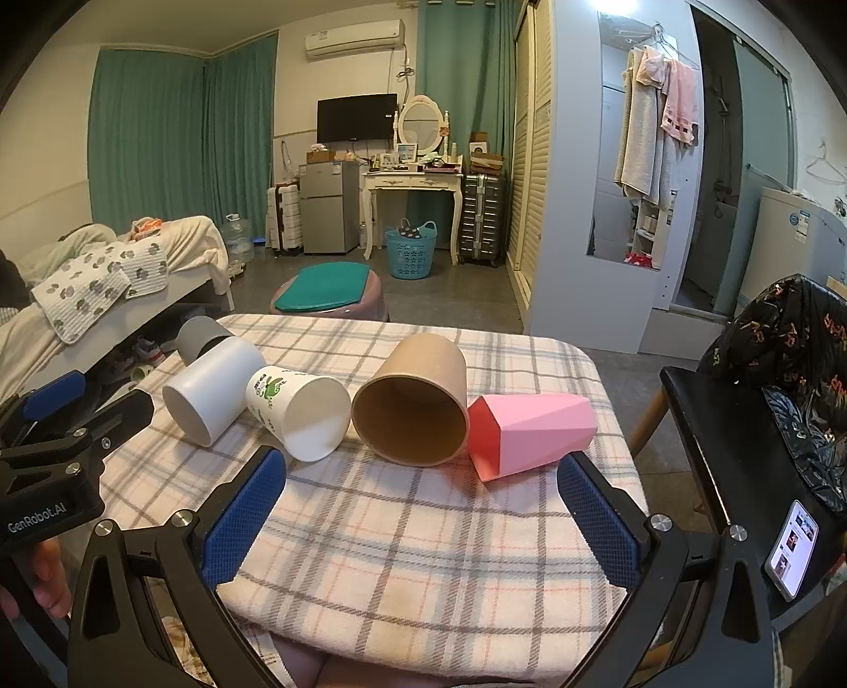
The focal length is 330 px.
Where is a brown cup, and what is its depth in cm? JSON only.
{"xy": [417, 402], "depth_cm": 31.2}
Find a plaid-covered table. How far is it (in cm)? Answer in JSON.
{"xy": [423, 540], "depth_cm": 19.6}
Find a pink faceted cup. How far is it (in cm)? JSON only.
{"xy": [529, 434], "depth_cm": 21.3}
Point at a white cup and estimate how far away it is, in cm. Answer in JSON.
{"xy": [211, 386], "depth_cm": 24.0}
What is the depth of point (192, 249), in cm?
125.4
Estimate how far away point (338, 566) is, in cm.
17.5
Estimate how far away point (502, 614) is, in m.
0.148
